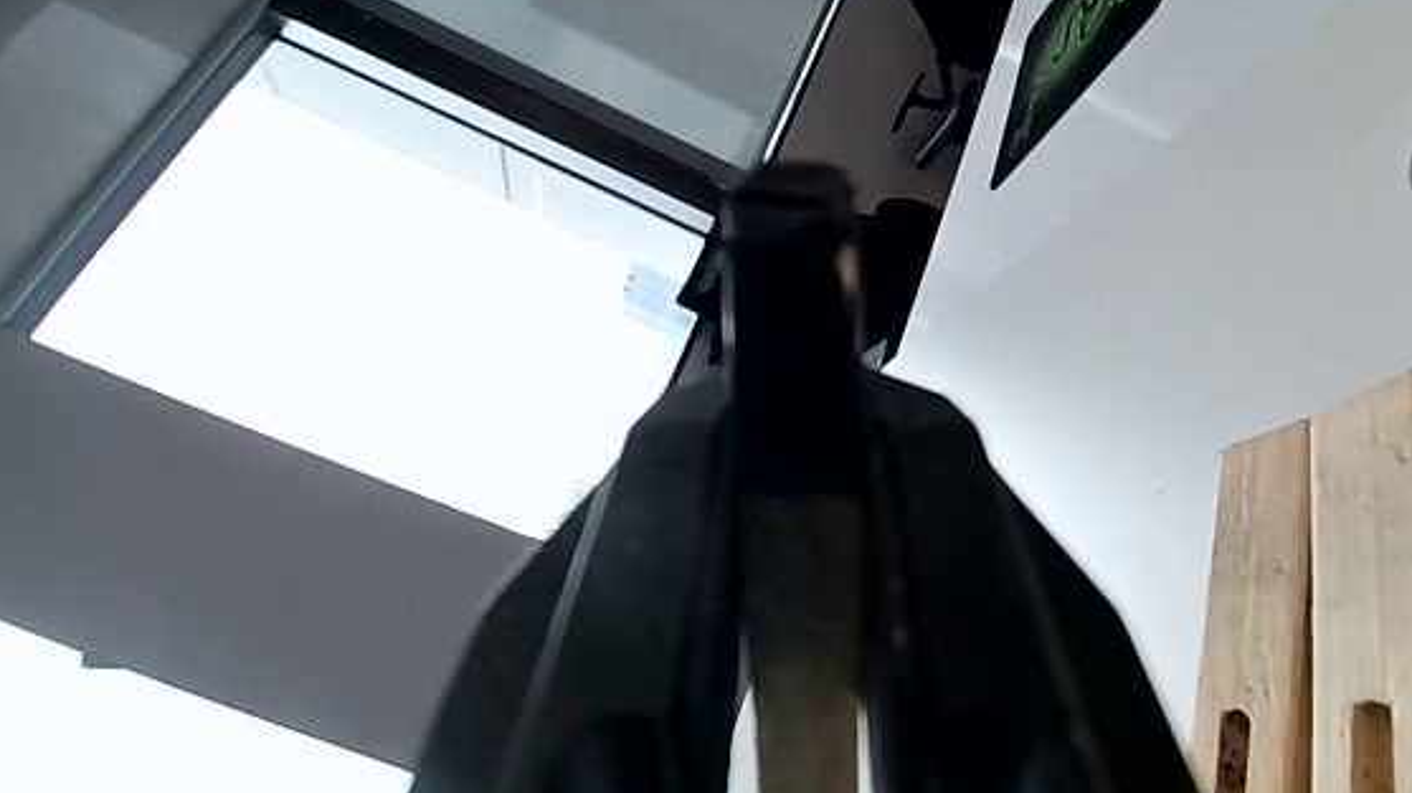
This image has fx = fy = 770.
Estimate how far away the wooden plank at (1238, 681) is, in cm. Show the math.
True size ≈ 3.3 cm
Edges: (1200, 681), (1309, 681)
Size in the image = 1309 - 1200 = 109 px
Distance from the camera = focal length * true size / size in the image = 770 * 3.3 / 109 = 23.3 cm
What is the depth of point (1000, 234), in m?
0.687
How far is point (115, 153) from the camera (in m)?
1.688
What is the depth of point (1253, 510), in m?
0.252
